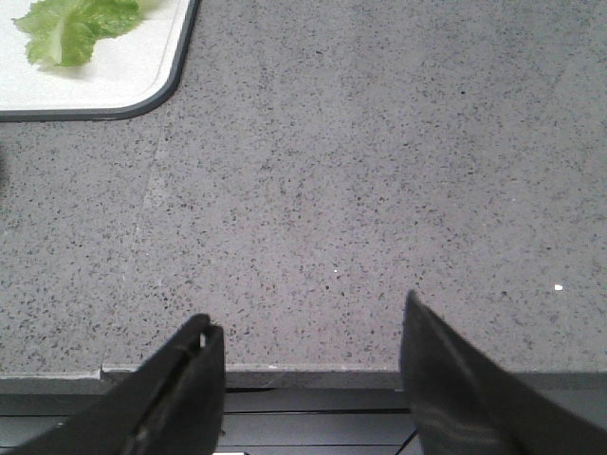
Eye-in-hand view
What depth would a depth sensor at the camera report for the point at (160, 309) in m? approx. 0.280 m
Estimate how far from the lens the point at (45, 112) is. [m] approx. 0.371 m
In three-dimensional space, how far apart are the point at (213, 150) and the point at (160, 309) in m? approx. 0.127 m
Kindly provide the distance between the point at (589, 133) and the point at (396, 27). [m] approx. 0.182 m
